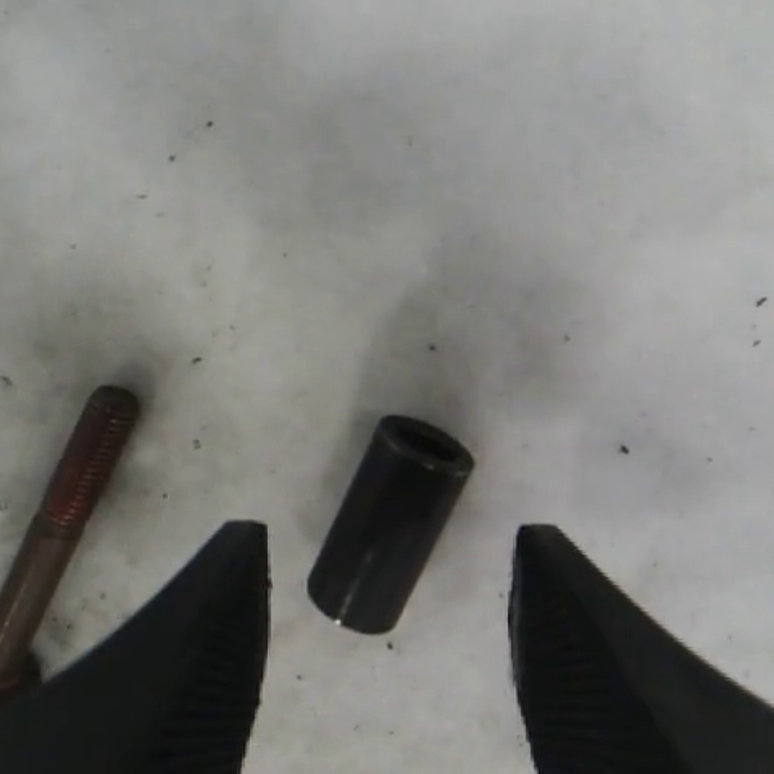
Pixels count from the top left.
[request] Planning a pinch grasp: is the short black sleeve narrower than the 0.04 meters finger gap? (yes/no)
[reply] Yes
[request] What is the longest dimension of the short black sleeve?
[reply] 0.037 meters
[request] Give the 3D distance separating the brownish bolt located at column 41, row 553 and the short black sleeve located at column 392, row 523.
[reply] 0.072 meters
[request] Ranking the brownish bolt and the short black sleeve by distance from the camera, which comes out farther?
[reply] The brownish bolt
